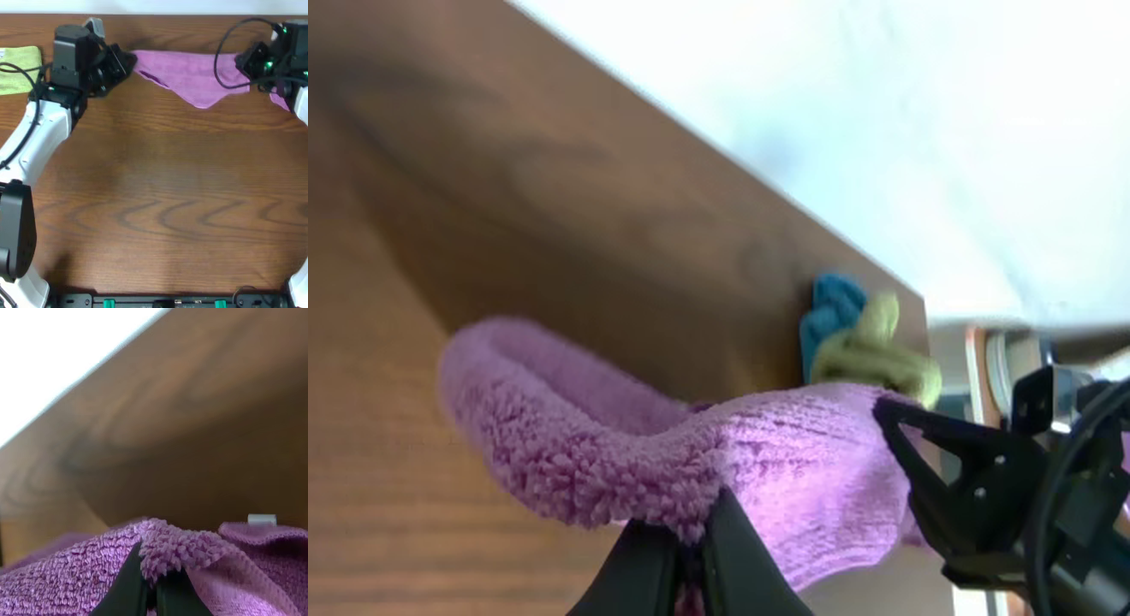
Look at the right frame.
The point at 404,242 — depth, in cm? Approximately 24.4 cm.
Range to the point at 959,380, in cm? I'd estimate 122.1 cm.
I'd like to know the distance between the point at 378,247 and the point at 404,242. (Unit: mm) Around 12 mm.
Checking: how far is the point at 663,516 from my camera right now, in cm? 7.7 cm.
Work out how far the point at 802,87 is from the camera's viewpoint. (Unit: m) Around 0.450 m.
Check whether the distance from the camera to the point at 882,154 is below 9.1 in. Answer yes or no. no
